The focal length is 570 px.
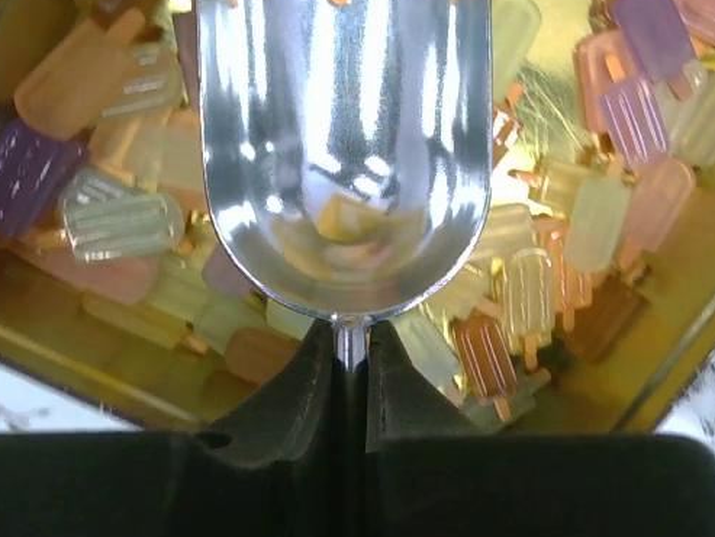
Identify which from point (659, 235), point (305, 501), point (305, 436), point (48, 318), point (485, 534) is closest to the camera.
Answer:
point (485, 534)

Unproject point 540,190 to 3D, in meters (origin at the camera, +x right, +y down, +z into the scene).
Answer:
(0.053, -0.023, 0.163)

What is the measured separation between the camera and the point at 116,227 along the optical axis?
150 mm

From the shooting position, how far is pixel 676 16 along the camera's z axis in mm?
149

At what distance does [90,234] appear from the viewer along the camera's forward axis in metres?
0.149

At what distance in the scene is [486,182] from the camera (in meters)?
0.120

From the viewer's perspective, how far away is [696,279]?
14.5cm

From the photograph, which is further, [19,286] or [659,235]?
[659,235]

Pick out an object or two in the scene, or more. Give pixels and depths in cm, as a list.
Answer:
- metal scoop (342,96): 11.1 cm
- gummies (637,96): 15.6 cm

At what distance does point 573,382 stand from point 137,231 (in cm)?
13.1

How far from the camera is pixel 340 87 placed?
111mm

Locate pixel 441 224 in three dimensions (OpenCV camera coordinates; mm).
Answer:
(18, -9, 119)

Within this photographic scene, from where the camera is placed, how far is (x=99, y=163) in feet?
0.478

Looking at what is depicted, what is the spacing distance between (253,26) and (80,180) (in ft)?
0.215

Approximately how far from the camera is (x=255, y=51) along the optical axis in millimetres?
112

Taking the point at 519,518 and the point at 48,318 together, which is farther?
the point at 48,318

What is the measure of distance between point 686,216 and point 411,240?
0.313 feet

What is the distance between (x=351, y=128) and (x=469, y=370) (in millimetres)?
96
